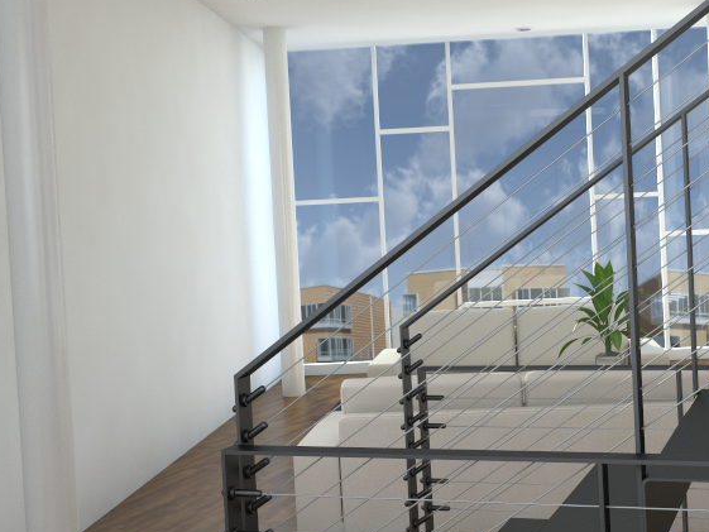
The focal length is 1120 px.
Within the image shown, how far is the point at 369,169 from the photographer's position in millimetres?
8297

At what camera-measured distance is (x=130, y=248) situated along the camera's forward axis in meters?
5.01

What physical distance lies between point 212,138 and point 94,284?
86.2 inches

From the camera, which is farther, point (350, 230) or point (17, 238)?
point (350, 230)

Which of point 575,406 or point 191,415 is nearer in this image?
point 575,406

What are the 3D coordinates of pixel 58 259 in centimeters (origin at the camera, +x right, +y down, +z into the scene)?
(-85, -2, 331)

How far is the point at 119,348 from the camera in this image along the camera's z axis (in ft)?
15.8

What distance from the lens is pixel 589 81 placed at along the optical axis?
808cm

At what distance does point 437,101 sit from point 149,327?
12.1 feet

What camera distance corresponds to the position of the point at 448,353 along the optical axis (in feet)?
21.1

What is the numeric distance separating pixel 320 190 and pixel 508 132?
4.78 feet

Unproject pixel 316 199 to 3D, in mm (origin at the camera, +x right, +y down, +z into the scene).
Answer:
(-278, -498, 8348)

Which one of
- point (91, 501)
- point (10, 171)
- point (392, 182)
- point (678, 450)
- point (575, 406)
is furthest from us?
point (392, 182)

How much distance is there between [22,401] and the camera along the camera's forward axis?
10.8ft

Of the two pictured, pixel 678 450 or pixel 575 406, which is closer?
pixel 678 450

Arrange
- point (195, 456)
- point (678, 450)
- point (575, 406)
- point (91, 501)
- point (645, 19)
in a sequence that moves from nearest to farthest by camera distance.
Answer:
1. point (678, 450)
2. point (575, 406)
3. point (91, 501)
4. point (195, 456)
5. point (645, 19)

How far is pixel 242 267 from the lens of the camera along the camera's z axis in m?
7.15

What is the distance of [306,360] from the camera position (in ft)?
27.6

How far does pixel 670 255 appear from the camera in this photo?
8.07 meters

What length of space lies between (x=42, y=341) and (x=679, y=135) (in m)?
5.87

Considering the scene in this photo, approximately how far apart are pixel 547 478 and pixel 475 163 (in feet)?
15.4

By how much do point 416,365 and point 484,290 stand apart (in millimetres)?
5389

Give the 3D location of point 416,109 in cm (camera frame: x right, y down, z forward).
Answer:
(46, -116, 823)
